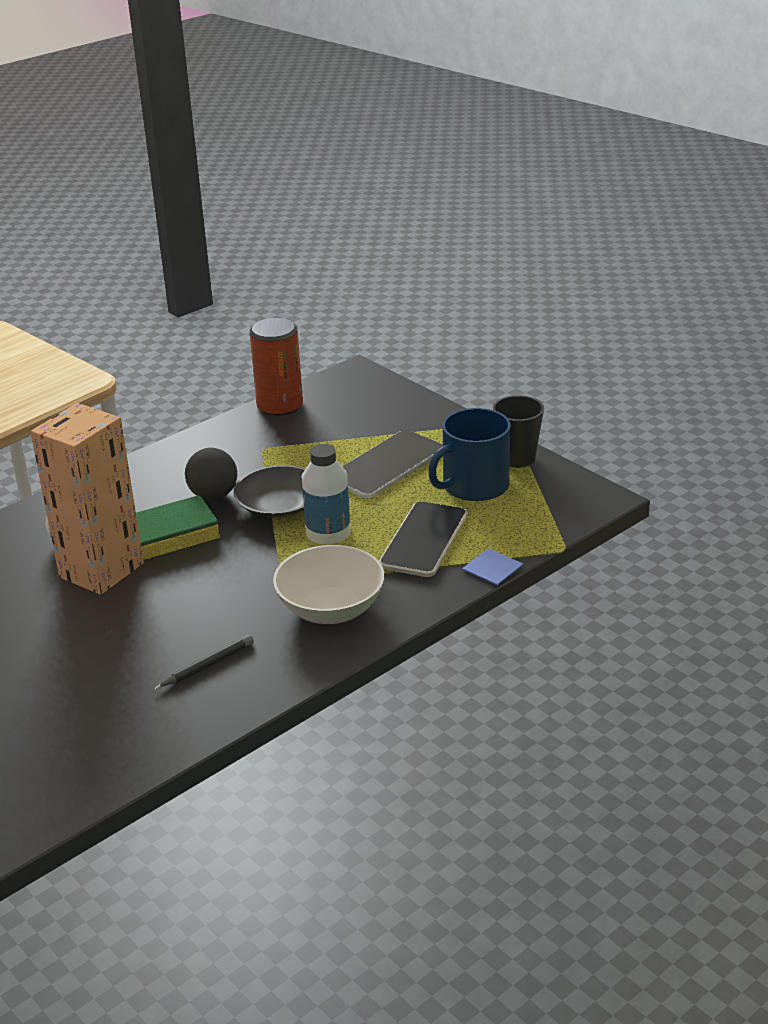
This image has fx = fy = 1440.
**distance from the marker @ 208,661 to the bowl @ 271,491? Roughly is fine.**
0.3 m

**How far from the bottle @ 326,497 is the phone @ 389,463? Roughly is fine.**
0.2 m

